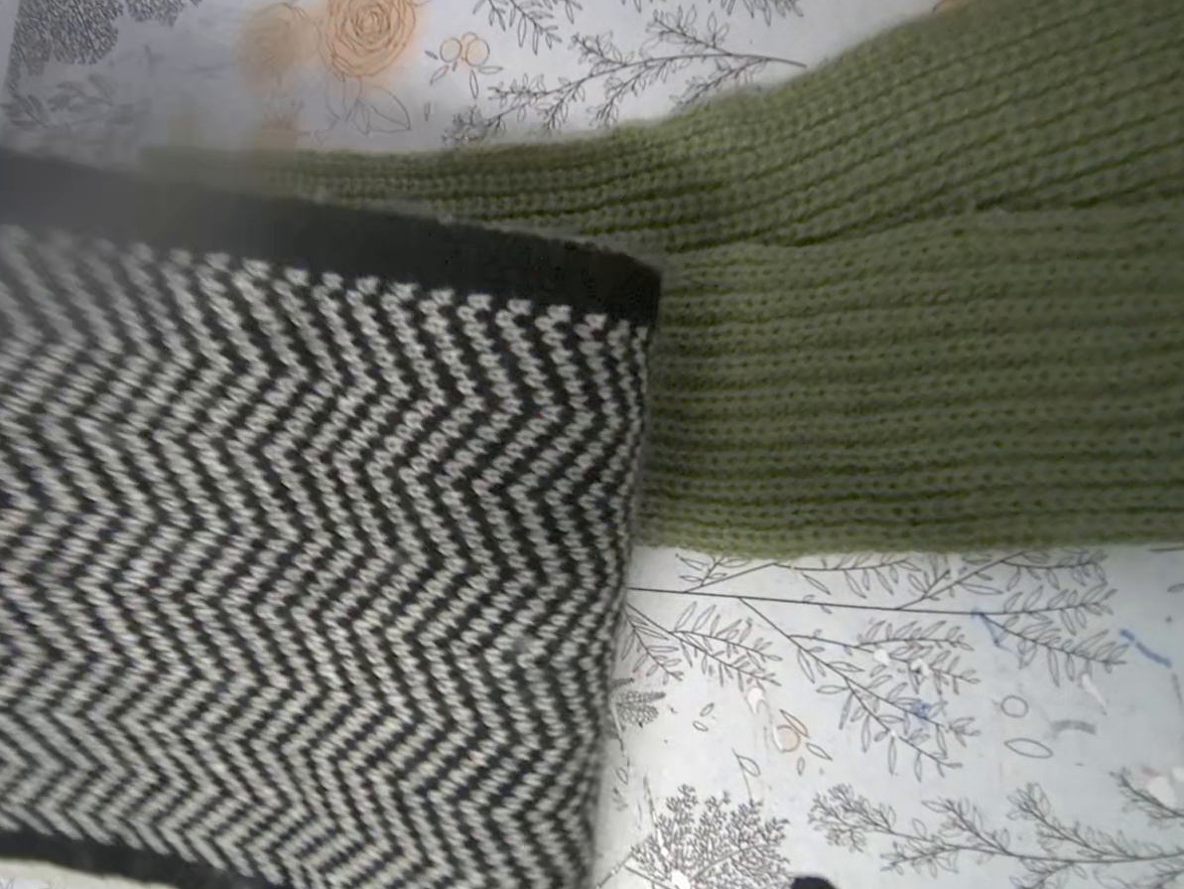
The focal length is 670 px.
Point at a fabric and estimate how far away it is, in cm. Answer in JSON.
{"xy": [1115, 197], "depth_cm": 18.0}
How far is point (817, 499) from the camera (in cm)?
20.0
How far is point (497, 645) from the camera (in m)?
0.199
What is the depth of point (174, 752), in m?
0.207
